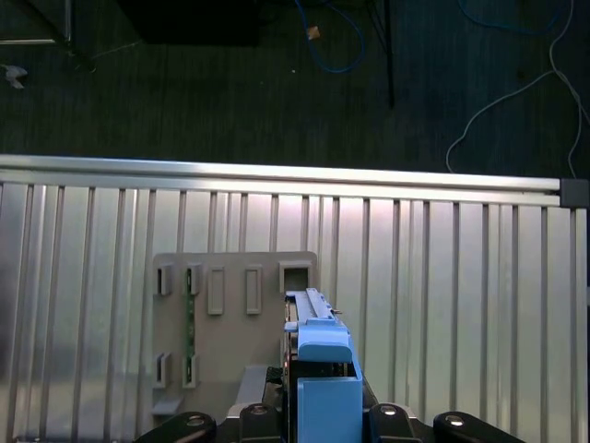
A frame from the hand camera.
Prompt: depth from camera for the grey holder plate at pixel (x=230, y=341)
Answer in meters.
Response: ~0.452 meters

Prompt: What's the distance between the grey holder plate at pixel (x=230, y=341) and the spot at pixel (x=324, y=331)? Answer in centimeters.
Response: ~36.5 centimeters

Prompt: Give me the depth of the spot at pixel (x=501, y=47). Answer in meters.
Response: ~1.357 meters

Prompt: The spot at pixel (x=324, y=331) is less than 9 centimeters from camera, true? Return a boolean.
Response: false

